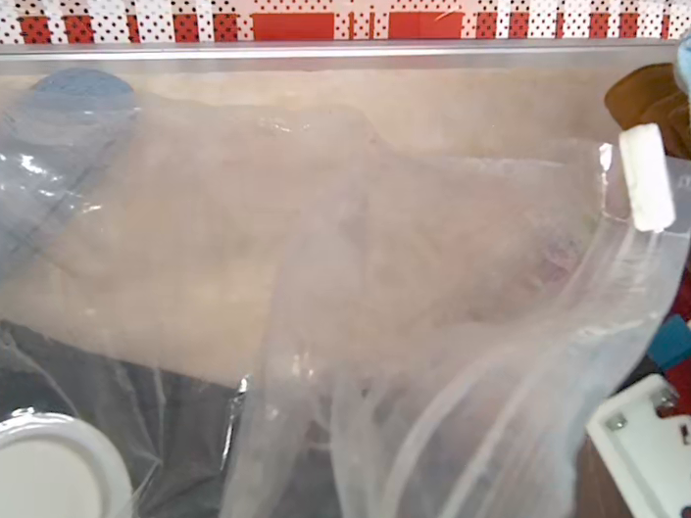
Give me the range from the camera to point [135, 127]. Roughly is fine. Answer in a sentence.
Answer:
Its depth is about 17 in.
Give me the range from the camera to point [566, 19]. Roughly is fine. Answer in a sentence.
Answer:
Its depth is about 23 in.
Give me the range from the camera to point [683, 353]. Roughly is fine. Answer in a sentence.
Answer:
Its depth is about 10 in.
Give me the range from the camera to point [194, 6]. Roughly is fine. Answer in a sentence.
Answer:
Its depth is about 21 in.
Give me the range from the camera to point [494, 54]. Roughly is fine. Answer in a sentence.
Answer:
Its depth is about 21 in.
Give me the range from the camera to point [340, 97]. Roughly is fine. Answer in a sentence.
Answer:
Its depth is about 19 in.
